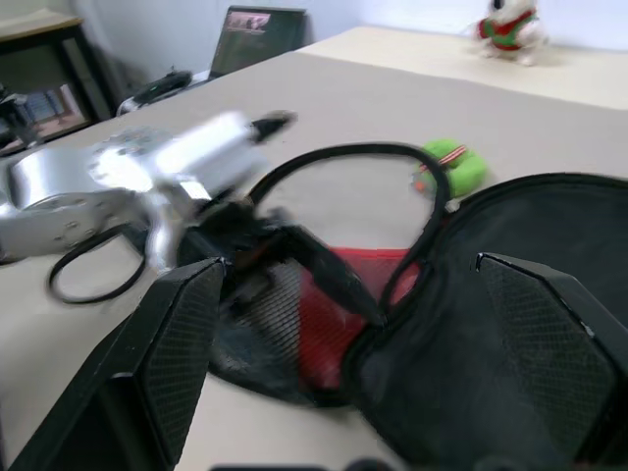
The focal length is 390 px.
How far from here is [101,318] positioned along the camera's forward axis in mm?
284

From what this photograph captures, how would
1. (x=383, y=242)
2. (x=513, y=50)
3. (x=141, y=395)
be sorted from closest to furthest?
(x=141, y=395)
(x=383, y=242)
(x=513, y=50)

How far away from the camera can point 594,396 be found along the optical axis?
6.3 centimetres

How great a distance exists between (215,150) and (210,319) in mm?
97

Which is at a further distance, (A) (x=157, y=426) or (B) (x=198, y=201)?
(B) (x=198, y=201)

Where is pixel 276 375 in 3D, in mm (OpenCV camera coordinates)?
(-19, 77, 210)

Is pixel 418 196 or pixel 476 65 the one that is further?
pixel 476 65

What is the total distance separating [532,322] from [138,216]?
0.228 m

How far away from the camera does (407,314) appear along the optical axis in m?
0.234

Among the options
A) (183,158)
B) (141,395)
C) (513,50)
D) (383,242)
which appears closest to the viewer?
(141,395)

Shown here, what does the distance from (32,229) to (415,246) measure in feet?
0.795

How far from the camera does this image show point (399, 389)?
206 millimetres

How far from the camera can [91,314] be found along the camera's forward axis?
289 mm

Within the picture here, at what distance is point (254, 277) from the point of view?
0.223 m

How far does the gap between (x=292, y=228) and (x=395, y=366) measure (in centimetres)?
9.8

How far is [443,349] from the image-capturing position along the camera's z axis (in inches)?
8.59

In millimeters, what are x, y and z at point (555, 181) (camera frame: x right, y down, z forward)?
(202, -45, 312)

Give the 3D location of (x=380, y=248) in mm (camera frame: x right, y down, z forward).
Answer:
(53, 10, 295)

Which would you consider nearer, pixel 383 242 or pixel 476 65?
pixel 383 242

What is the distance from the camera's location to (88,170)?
23.2 centimetres

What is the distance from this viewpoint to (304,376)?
21.1cm

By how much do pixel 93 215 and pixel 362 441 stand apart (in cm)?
20.4

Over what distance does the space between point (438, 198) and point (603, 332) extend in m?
0.254
